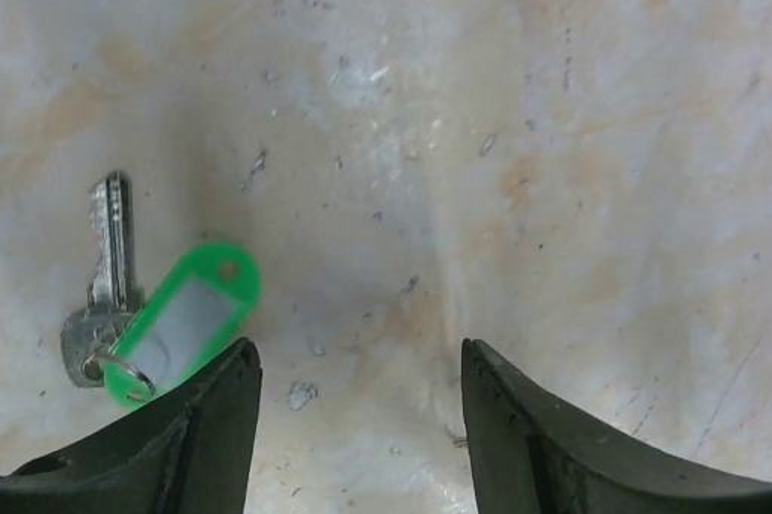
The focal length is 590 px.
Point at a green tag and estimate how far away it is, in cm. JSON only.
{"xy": [196, 309], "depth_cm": 14.3}
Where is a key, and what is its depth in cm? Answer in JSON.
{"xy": [89, 332], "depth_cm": 14.0}
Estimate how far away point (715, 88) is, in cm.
17.1
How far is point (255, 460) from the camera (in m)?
0.169
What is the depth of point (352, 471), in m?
0.181
